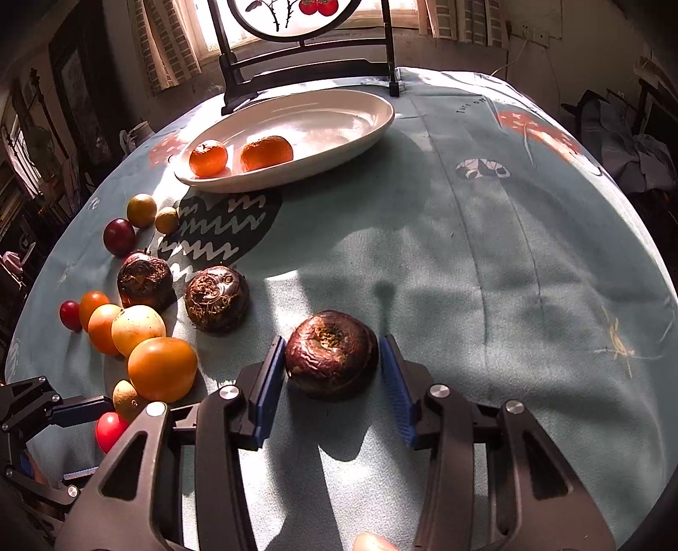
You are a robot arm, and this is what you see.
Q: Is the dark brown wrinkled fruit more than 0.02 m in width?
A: Yes.
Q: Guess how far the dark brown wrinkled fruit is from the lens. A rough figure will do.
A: 0.11 m.
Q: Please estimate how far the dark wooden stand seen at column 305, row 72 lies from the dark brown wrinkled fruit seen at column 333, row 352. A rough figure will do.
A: 0.55 m.
